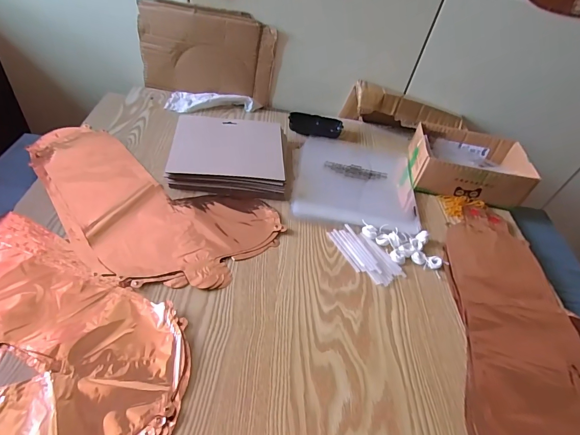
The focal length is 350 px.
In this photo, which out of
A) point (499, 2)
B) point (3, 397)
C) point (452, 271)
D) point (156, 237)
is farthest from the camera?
point (499, 2)

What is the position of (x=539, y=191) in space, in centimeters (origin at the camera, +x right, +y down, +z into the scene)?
(63.3, -6.7, 98.1)

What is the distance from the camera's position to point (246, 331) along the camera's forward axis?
0.426m

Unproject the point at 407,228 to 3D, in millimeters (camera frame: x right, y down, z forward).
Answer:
(185, 19, 591)

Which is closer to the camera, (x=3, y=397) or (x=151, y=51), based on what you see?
(x=3, y=397)

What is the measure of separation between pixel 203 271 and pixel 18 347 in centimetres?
22.4

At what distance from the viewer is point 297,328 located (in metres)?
0.441

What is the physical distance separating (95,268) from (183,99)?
1.519 feet

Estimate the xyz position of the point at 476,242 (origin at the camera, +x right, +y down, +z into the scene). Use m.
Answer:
(0.289, 0.040, 0.592)

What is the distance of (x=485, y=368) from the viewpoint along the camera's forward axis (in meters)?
0.443

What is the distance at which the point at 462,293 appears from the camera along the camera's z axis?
522mm

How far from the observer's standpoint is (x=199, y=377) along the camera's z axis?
1.238 feet

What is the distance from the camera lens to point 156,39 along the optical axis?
719mm

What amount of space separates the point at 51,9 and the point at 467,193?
96.8 centimetres

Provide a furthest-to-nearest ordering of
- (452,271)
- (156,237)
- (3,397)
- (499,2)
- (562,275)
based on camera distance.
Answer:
(499,2) > (562,275) > (452,271) > (156,237) > (3,397)

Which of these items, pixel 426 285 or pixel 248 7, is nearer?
pixel 426 285

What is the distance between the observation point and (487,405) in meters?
0.413

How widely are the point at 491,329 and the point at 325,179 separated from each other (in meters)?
0.332

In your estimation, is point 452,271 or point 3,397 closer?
point 3,397

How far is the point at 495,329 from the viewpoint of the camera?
0.486m

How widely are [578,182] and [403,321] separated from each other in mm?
944

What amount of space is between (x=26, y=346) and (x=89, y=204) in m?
0.223

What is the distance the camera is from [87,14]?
0.791 m
